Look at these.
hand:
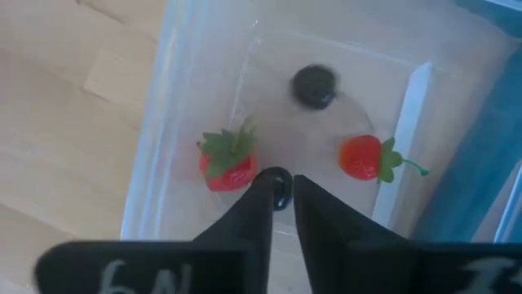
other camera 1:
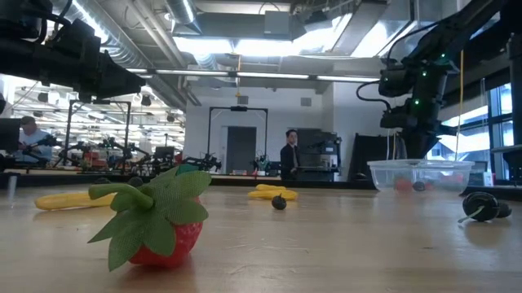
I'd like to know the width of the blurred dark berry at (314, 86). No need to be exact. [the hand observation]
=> around 3 cm
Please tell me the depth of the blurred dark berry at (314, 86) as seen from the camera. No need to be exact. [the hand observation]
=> around 16 cm
